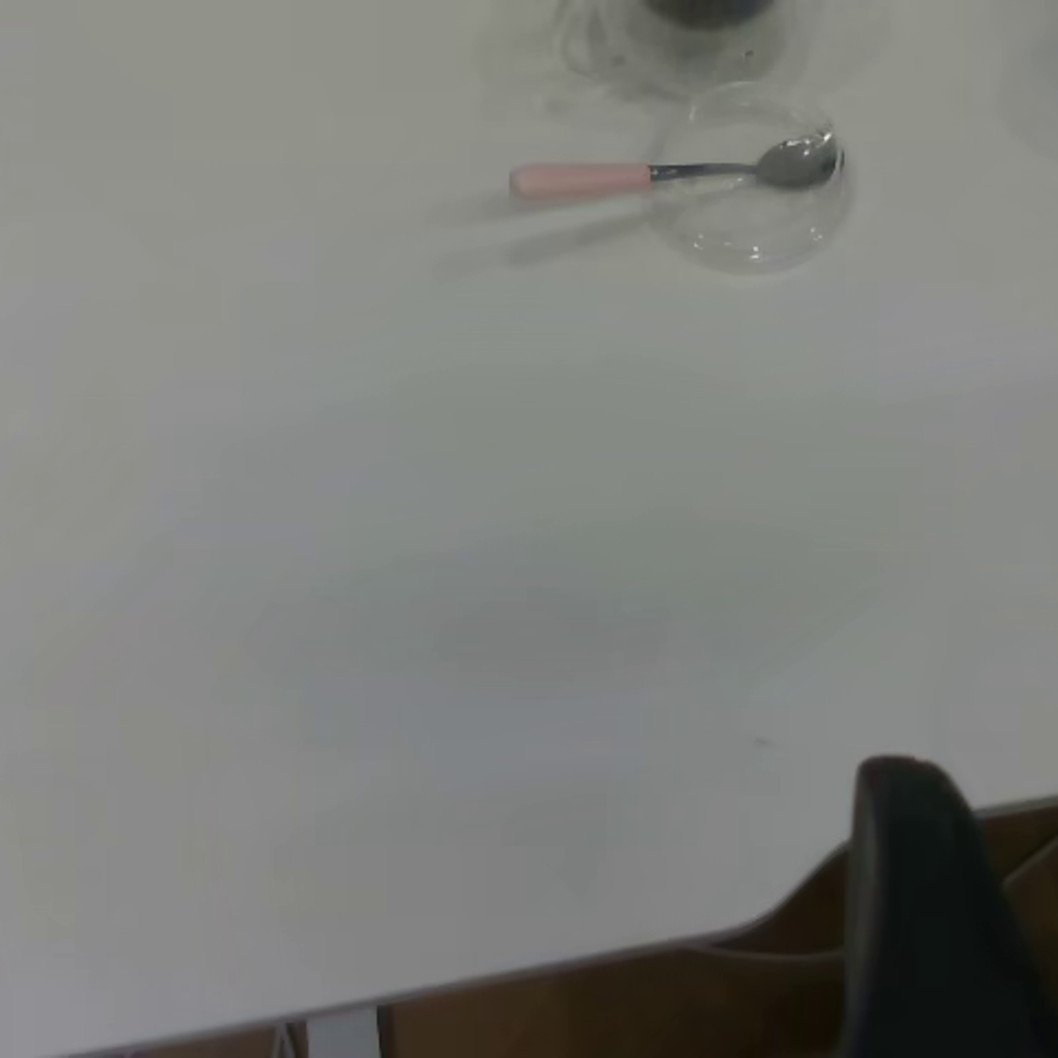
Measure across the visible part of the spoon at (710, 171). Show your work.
Real span ≈ 14.1 cm
Opposite edges: (513, 194), (842, 156)
Span in the image = √((842 - 513)² + (194 - 156)²) = 331 px
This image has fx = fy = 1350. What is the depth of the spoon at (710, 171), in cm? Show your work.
Distance from the camera = focal length × real span / span in the image = 1350 × 14.1 / 331 = 57.5 cm
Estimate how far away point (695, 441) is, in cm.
52.5
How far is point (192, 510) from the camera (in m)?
0.515
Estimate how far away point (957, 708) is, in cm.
47.9
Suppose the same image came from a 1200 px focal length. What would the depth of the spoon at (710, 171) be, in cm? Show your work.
Distance from the camera = focal length × real span / span in the image = 1200 × 14.1 / 331 = 51.1 cm
